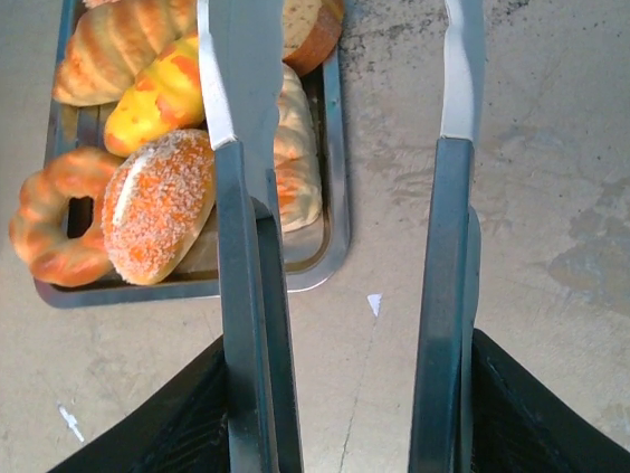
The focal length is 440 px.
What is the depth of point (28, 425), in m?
0.325
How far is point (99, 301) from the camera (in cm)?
32.1
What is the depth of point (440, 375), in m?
0.078
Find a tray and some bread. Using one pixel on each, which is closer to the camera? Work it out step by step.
Tray: at (316, 248), depth ≈ 29.2 cm
Bread: at (117, 37), depth ≈ 32.3 cm
Compare the depths: 29.2 < 32.3
Closer: tray
